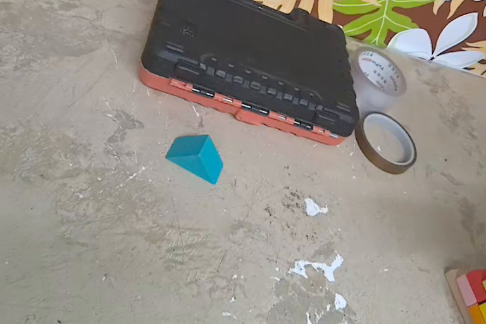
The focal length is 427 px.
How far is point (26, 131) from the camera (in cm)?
39.3
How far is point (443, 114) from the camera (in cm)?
72.9
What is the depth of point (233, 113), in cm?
50.3
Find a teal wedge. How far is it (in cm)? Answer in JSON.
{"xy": [195, 158], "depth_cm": 42.6}
